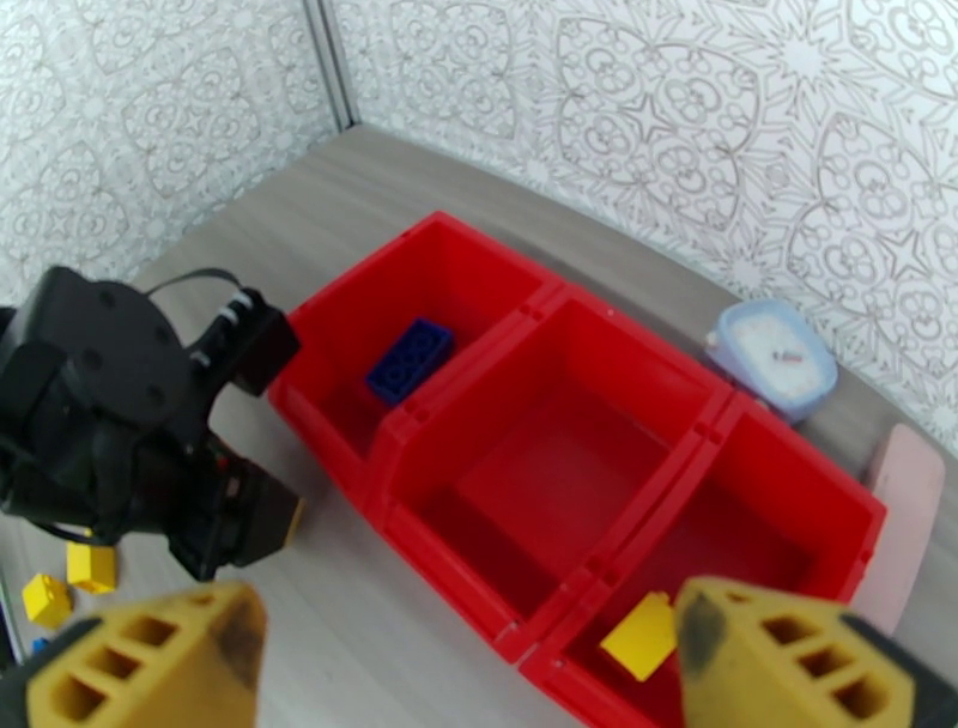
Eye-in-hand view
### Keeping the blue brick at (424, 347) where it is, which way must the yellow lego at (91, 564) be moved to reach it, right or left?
right

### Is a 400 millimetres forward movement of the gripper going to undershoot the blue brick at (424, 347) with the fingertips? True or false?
False

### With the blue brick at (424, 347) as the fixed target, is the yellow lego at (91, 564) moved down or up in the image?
up

